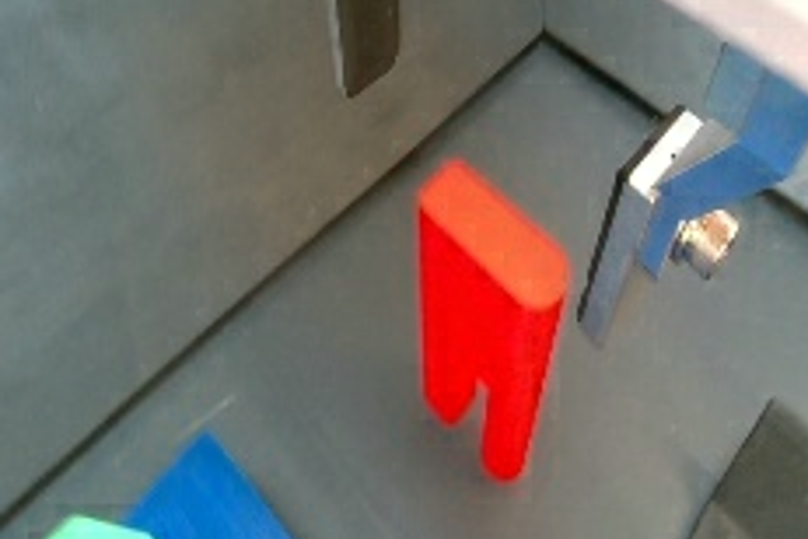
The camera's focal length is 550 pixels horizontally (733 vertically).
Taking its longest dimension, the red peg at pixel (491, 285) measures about 10.1cm.
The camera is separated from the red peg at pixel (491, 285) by 16.8cm.
